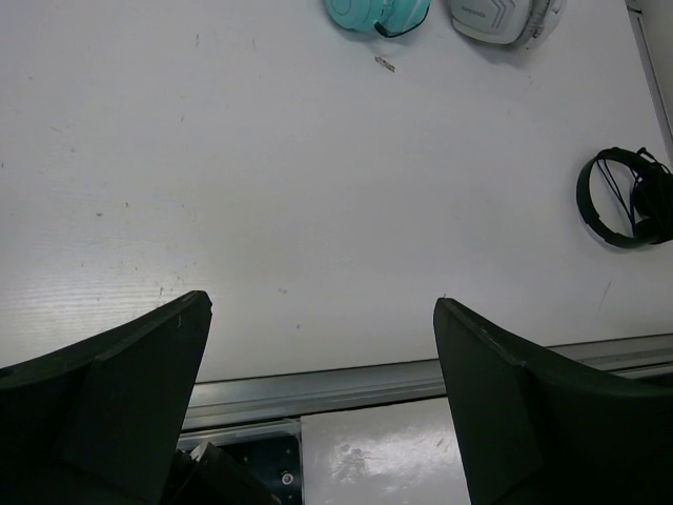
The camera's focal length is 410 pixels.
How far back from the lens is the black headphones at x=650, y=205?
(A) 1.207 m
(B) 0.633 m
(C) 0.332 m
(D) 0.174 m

B

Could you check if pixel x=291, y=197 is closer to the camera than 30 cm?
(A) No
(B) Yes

A

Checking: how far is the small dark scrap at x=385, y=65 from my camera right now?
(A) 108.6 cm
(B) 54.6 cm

B

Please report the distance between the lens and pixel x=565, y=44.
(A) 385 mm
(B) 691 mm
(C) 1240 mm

B

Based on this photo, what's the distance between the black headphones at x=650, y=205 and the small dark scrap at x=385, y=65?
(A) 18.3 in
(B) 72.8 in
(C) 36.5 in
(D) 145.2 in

A

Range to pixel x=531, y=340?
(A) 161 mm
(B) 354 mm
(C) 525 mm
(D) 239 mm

C

